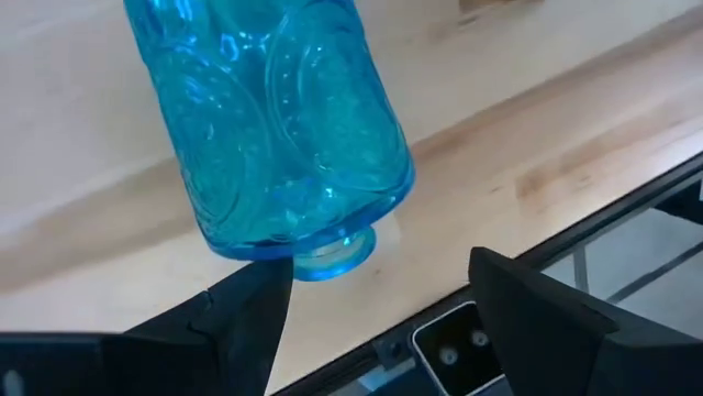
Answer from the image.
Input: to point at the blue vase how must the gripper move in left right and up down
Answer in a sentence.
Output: Before approaching the blue vase, the arm must first move 1.1 inches left and 1.6 inches up.
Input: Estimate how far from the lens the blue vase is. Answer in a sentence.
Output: In this image, the depth of the blue vase is roughly 3.7 inches.
